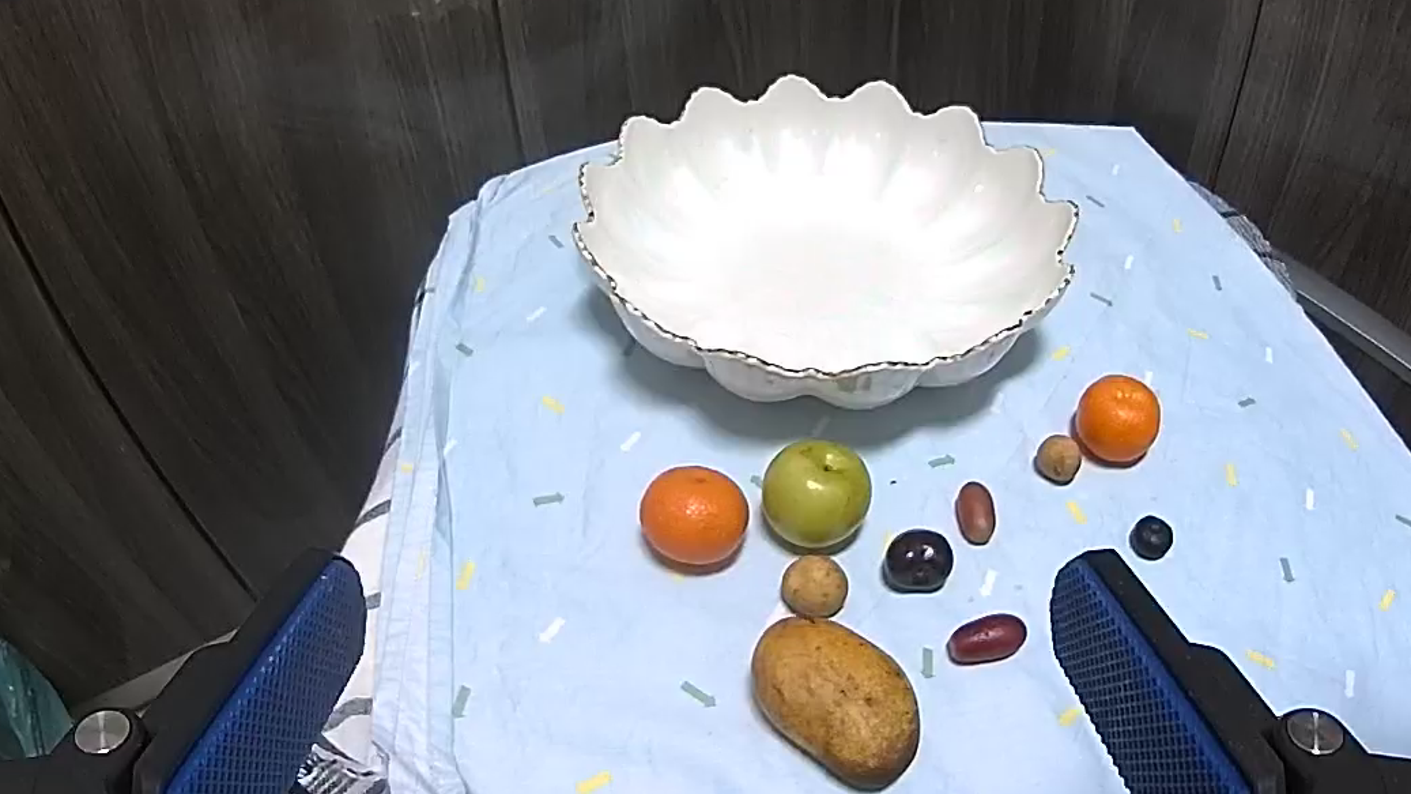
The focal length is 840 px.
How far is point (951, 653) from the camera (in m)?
0.311
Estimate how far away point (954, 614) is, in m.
0.331
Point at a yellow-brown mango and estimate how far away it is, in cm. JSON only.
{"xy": [837, 700], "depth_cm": 27.5}
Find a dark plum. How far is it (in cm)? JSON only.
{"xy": [916, 560], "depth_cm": 33.3}
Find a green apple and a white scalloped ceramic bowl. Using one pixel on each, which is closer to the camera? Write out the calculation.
Green apple: at (817, 492), depth ~ 34.1 cm
White scalloped ceramic bowl: at (827, 244), depth ~ 52.6 cm
Compare the depths: 34.1 < 52.6
Closer: green apple
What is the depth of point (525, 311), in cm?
48.6
